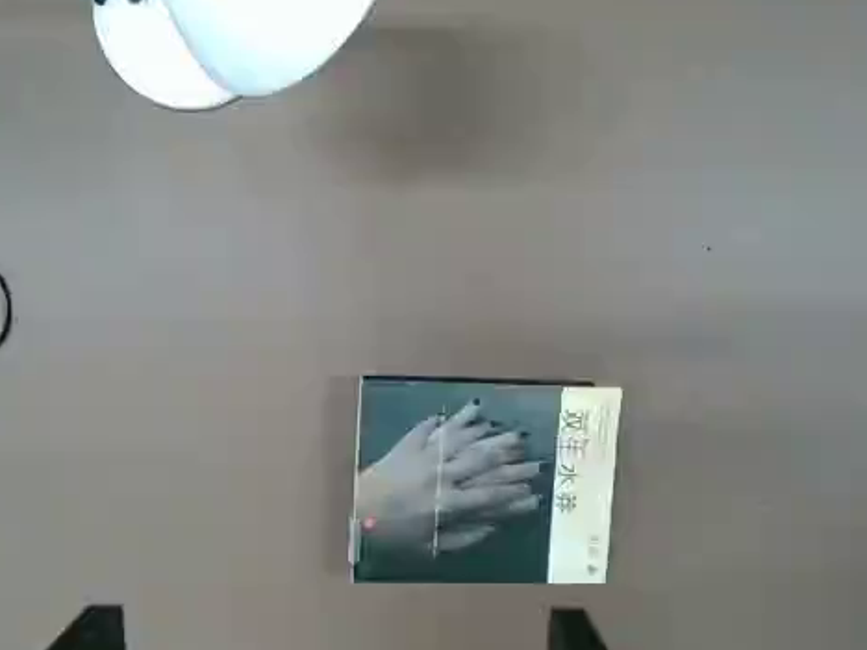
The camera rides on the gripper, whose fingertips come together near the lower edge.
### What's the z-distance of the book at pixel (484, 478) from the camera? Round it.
About 57 cm

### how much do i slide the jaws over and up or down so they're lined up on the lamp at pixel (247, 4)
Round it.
4 cm to the left; 18 cm up

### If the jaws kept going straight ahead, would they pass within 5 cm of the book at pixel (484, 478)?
No

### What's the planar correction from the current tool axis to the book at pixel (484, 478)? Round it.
8 cm to the right; 7 cm down

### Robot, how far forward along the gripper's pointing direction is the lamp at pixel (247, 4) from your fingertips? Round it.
About 14 cm

